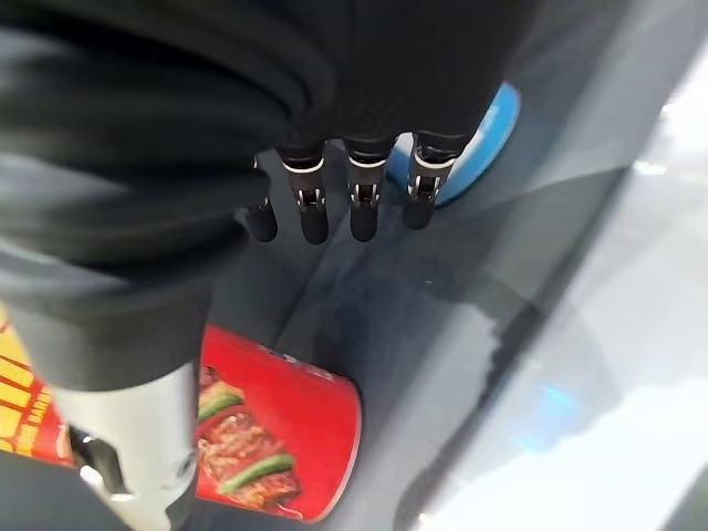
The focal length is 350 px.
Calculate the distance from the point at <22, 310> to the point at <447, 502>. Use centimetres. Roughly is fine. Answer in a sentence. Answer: Taking depth into account, the point at <22, 310> and the point at <447, 502> are 12 centimetres apart.
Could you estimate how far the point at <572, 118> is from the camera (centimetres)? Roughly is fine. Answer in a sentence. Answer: The point at <572, 118> is at a depth of 14 centimetres.
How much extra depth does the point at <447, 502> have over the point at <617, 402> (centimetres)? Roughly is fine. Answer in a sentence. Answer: The distance from the camera to the point at <447, 502> exceeds that to the point at <617, 402> by 2 centimetres.
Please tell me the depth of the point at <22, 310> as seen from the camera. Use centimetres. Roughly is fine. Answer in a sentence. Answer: The estimated depth of the point at <22, 310> from the camera is 5 centimetres.
